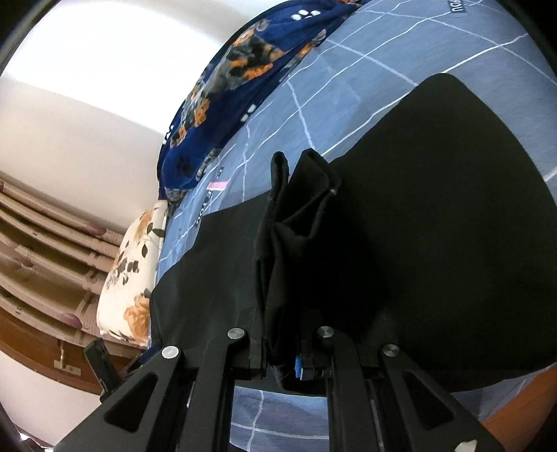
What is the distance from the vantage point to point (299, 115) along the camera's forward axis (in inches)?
10.12

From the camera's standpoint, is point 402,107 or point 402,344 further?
point 402,107

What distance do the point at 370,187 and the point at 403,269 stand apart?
0.058 metres

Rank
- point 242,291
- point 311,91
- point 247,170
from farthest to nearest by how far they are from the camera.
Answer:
point 247,170, point 311,91, point 242,291

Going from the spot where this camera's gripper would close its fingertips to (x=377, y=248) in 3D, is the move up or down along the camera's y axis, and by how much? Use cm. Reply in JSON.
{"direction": "up", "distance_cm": 2.9}

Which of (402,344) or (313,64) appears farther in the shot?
(313,64)

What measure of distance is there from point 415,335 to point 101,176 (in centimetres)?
113.4

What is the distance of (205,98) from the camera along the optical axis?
41.7cm

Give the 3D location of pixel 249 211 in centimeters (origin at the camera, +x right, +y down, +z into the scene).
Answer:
(-3.4, -2.8, 24.6)

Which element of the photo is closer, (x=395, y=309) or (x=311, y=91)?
(x=395, y=309)

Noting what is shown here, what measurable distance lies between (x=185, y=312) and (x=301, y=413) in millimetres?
229

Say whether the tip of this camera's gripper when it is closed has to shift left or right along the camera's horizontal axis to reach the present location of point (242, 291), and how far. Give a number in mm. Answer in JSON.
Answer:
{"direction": "left", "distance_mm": 38}

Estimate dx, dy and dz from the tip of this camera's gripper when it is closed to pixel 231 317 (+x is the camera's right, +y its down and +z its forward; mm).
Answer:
(-51, 51, 84)

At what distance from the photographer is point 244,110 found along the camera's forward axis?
418 millimetres

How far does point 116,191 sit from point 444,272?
1.152 meters

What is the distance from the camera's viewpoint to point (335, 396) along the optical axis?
4.8 centimetres

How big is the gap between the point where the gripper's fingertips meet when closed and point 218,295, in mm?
139

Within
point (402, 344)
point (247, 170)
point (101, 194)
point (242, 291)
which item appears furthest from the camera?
point (101, 194)

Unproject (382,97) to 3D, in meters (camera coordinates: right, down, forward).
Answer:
(0.098, -0.129, 0.152)

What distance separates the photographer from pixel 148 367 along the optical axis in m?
0.053

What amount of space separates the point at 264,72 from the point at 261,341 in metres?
0.473

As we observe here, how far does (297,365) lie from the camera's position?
0.222 ft

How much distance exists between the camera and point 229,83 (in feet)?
1.233

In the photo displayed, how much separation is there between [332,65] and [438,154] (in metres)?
0.252

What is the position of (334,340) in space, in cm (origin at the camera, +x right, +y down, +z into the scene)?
(2.1, 4.0, 7.2)

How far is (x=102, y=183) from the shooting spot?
750 millimetres

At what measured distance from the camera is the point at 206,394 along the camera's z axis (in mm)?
46
